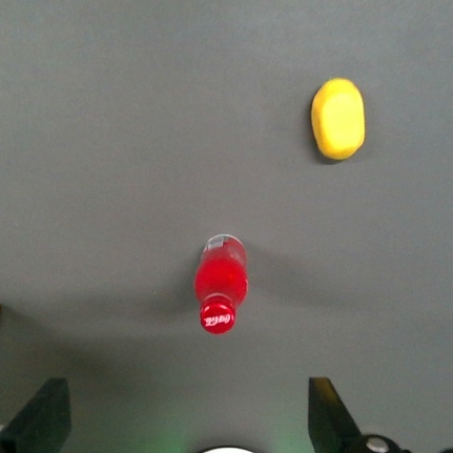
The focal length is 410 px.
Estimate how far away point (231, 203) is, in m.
0.480
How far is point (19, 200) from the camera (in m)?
0.486
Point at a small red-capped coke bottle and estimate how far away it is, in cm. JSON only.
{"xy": [220, 283], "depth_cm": 34.9}
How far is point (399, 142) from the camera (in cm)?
45.8
